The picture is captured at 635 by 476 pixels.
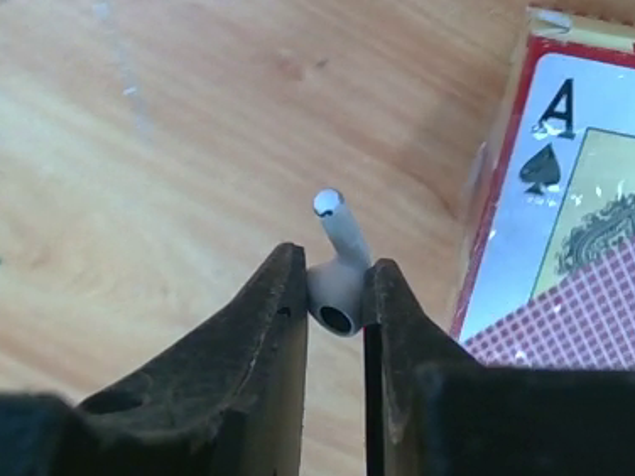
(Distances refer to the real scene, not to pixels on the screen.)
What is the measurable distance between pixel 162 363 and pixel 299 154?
10.4 cm

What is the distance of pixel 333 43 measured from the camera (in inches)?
6.74

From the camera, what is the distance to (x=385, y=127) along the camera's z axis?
0.592ft

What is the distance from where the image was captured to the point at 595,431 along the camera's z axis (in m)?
0.033

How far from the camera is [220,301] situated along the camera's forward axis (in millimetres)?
222

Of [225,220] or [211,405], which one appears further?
[225,220]

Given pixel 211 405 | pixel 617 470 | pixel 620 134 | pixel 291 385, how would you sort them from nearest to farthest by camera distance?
pixel 617 470, pixel 211 405, pixel 291 385, pixel 620 134

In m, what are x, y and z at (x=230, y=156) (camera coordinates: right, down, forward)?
(-0.023, -0.022, 0.194)

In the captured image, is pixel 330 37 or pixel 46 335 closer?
pixel 330 37

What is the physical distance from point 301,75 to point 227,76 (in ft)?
0.063

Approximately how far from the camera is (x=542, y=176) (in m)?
0.158

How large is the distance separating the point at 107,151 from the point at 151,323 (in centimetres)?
5.9

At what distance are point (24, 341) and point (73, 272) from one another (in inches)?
1.49

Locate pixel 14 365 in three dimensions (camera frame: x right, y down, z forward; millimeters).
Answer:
(-101, 42, 254)

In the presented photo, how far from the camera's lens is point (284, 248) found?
152mm

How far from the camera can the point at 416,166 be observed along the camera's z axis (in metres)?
0.185

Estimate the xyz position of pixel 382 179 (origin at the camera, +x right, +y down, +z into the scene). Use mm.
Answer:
(17, -15, 189)

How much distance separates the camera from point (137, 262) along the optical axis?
0.219m

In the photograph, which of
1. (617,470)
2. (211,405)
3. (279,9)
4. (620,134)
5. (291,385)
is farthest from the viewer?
(279,9)

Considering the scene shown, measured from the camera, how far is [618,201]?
0.158m

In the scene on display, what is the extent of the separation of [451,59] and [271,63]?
44 millimetres

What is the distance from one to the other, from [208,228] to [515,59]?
0.320 ft

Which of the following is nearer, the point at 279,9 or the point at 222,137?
the point at 279,9
